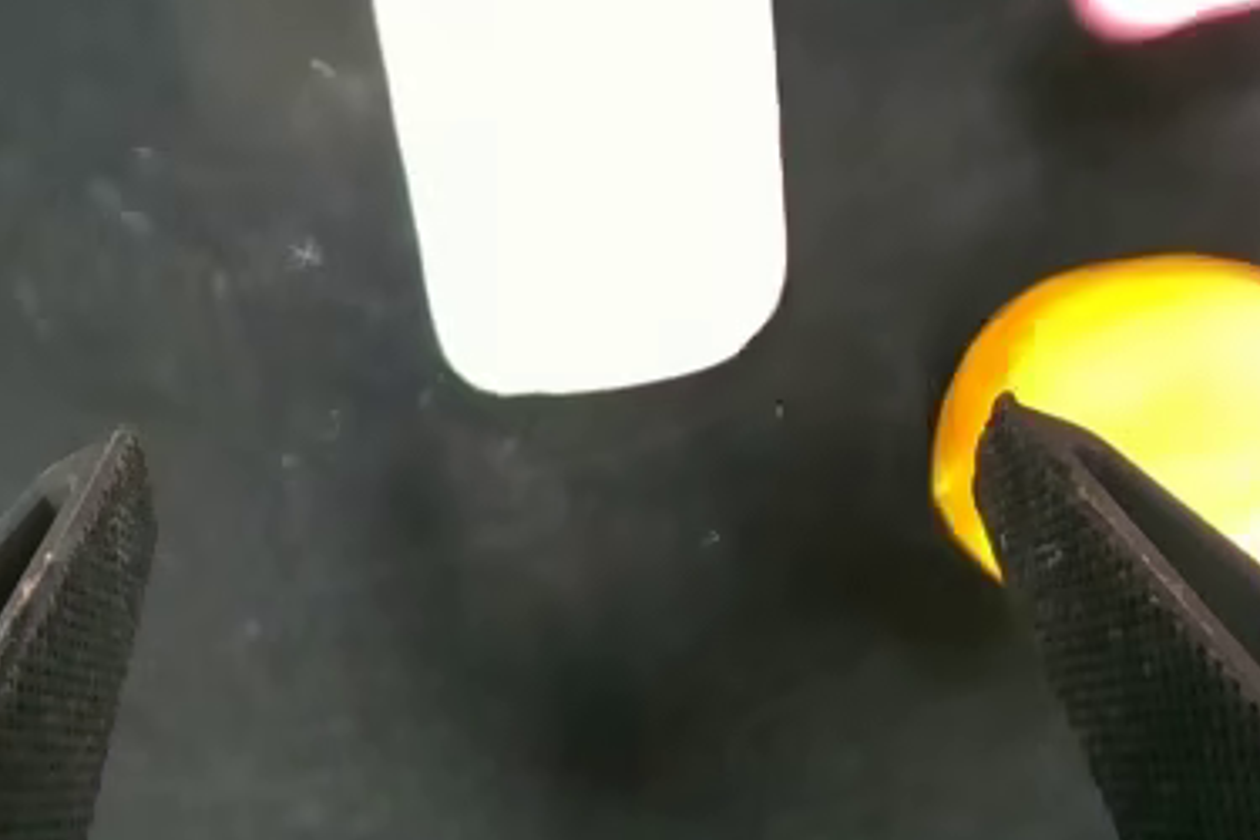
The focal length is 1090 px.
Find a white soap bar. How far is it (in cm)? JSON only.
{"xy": [576, 1], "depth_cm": 17.0}
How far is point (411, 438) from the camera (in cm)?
21.3
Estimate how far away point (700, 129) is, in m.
0.175
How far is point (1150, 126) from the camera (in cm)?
19.5
